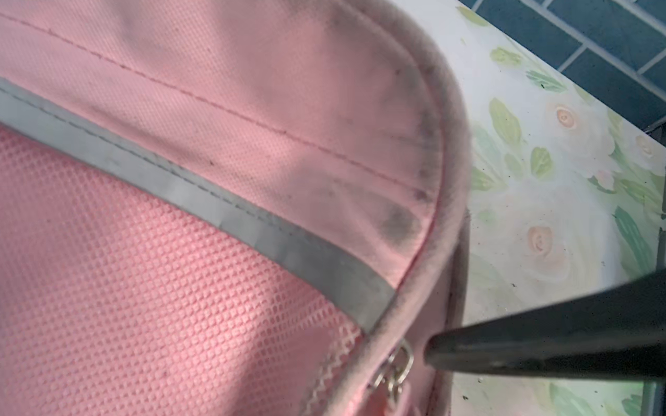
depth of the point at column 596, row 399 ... 26 centimeters.
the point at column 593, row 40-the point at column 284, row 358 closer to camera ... The point at column 284, row 358.
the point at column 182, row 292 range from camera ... 8 centimeters.
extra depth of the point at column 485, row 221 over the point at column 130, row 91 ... 21 centimeters.
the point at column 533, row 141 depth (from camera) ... 37 centimeters.
